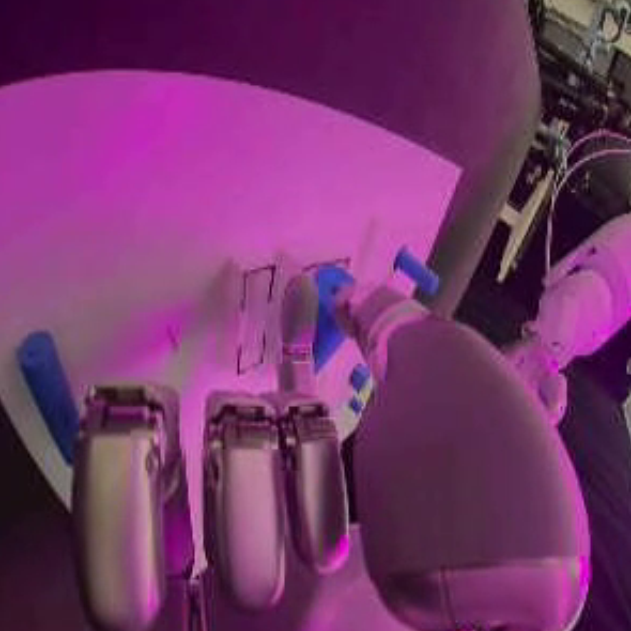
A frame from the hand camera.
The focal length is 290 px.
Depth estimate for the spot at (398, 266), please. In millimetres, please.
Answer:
263 mm.
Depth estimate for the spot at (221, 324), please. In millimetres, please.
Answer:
155 mm.
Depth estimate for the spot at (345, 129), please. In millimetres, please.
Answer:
154 mm.
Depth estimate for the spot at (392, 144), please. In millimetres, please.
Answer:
189 mm.
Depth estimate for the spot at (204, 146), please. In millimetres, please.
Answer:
107 mm.
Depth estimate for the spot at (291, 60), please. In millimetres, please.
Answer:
113 mm.
